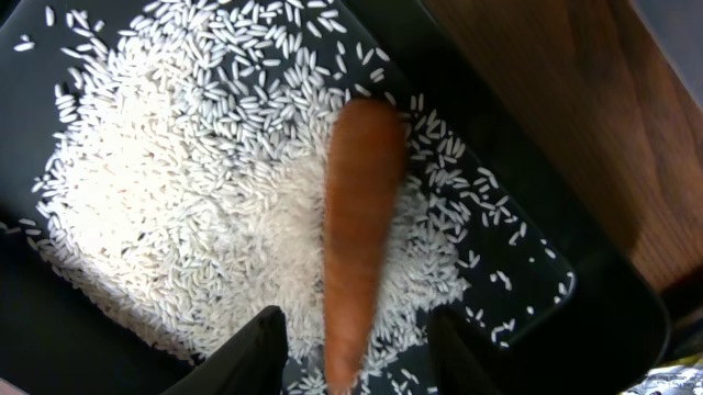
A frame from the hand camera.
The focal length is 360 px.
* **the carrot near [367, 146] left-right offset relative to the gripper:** right by 5 mm
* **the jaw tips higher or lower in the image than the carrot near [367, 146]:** lower
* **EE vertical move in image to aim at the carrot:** up
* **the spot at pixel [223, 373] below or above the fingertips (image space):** below
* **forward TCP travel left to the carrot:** 47 mm
